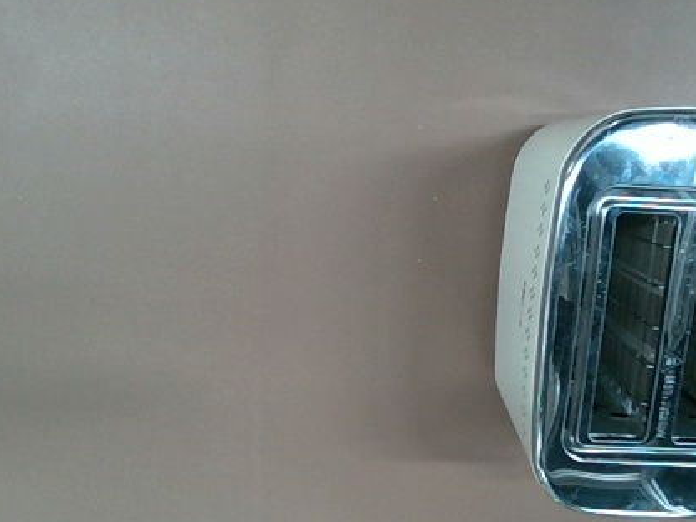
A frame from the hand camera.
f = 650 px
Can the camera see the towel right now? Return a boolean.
False

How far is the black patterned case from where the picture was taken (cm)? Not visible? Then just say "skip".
skip

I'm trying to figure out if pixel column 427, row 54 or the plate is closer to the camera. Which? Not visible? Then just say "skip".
skip

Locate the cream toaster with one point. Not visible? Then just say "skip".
column 670, row 328

